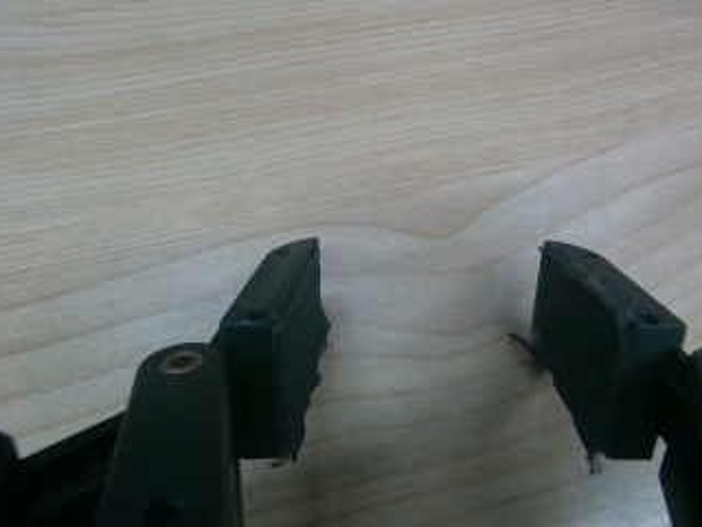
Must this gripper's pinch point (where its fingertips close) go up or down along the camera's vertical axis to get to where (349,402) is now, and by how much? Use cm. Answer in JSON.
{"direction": "down", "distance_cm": 2.2}

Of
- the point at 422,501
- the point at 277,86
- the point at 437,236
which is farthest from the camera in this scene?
the point at 277,86

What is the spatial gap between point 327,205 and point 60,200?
7.1 cm

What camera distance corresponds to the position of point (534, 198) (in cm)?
12.1

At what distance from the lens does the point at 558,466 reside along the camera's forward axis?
3.70 inches

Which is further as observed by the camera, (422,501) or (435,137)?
(435,137)

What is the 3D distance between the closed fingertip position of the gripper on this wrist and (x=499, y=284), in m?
0.02

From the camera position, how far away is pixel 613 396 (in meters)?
0.07

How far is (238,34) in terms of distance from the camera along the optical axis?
15.5 centimetres

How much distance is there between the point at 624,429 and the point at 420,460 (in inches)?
1.64

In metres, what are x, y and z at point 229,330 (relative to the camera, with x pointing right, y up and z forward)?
(-0.017, -0.009, 0.069)

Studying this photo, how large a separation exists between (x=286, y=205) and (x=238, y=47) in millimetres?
63

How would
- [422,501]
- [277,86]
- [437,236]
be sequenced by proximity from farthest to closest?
[277,86], [437,236], [422,501]

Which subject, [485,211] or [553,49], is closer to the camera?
[485,211]

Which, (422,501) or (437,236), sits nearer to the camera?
(422,501)

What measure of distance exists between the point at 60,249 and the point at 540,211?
121 mm

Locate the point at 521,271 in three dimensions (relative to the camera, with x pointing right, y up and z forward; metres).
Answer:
(0.041, -0.002, 0.112)

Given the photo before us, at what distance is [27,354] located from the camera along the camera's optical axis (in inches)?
4.39

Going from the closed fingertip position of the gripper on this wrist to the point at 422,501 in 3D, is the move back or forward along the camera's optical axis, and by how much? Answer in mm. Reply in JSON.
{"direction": "back", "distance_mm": 19}

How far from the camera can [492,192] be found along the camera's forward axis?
4.83 inches

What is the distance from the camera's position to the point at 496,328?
107mm

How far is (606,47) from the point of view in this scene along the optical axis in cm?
14.3

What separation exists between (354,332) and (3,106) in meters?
0.12

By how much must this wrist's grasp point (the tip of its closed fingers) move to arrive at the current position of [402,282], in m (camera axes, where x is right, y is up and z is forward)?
(-0.006, 0.003, 0.000)

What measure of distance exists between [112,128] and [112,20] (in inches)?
1.84

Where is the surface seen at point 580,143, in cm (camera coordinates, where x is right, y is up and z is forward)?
(6.4, 3.3, 12.8)

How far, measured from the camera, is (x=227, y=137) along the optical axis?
0.449ft
